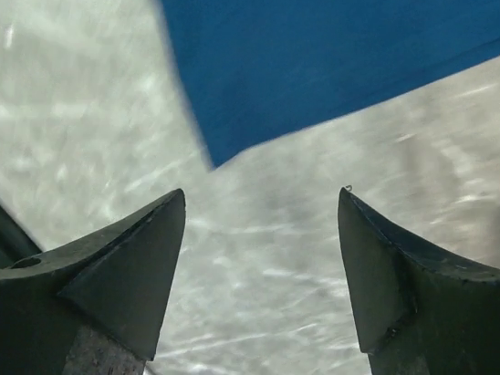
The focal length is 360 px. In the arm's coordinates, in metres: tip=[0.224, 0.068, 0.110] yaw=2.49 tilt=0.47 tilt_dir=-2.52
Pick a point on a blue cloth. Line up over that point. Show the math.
Blue cloth: at (298, 32)
Where the gripper would land: (244, 119)
Gap right in the image ≈ 0.036 m
Gap up in the image ≈ 0.055 m
Image right, in the arm's axes = (cos(yaw), sin(yaw)) = (cos(2.49), sin(2.49)) = (-0.795, 0.606)
Image up, in the arm's axes = (-sin(yaw), cos(yaw)) = (-0.606, -0.795)
Move = gap right × image right + gap up × image up = 0.036 × (-0.795, 0.606) + 0.055 × (-0.606, -0.795) = (-0.062, -0.022) m
Target = tip + move = (0.224, 0.068) + (-0.062, -0.022) = (0.162, 0.046) m
Distance to move = √((-0.062)² + (-0.022)²) = 0.066 m
Lined up to begin with (within 0.02 m)? 0.066 ≥ 0.02, so no
